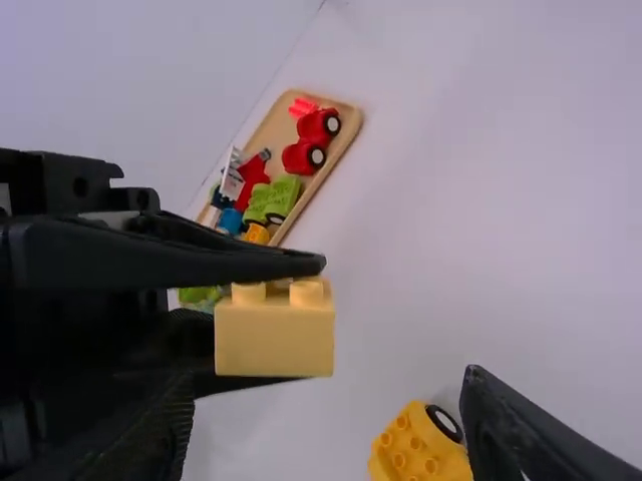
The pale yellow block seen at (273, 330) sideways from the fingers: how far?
Left by 14 mm.
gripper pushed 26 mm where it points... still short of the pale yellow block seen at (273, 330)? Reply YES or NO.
NO.
